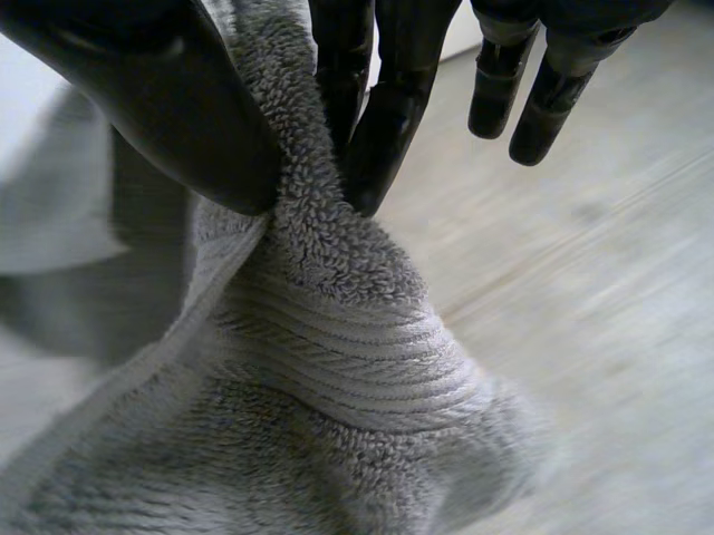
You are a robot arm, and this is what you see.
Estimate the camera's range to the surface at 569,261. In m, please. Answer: 0.735 meters
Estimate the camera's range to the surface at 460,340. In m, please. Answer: 0.672 meters
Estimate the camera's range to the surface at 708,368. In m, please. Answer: 0.615 meters
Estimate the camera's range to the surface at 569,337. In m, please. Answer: 0.662 meters
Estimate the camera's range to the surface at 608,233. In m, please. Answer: 0.760 meters
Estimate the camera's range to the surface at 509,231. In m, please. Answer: 0.782 meters
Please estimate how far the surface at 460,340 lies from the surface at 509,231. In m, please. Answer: 0.237 meters
